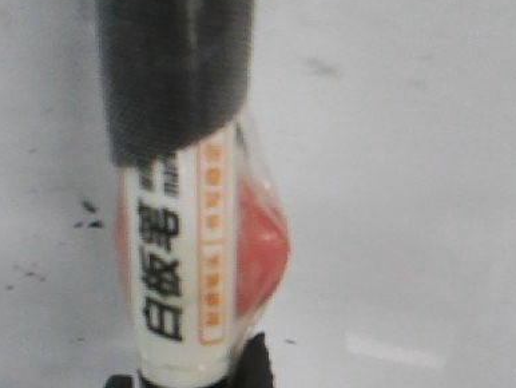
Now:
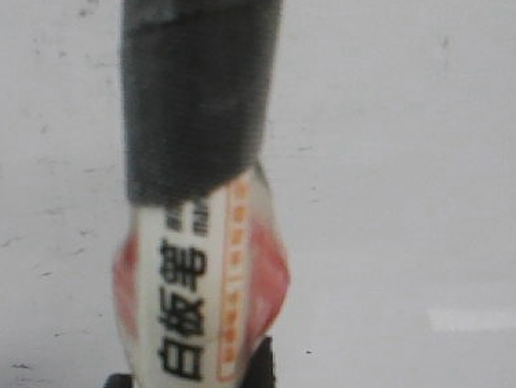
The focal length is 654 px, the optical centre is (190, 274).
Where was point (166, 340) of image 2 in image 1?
moved
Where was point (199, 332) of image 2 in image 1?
moved
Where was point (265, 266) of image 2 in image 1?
moved
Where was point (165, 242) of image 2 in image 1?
moved
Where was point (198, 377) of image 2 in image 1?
moved
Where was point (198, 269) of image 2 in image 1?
moved
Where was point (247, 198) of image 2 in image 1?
moved
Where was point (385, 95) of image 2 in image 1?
out of view
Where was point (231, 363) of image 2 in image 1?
moved
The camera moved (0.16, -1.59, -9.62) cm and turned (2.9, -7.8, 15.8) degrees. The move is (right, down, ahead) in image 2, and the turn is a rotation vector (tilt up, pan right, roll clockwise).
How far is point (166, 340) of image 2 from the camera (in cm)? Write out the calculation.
In image 1: it moved, so can't triangulate
Estimated depth ~ 9.3 cm
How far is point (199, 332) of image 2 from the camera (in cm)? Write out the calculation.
In image 1: it moved, so can't triangulate
Estimated depth ~ 9.2 cm
